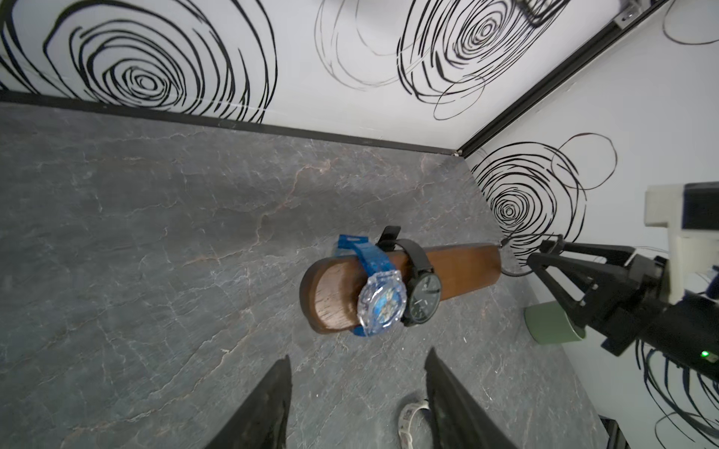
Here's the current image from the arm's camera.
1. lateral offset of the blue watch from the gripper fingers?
right: 17 millimeters
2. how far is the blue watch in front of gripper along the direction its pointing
66 millimeters
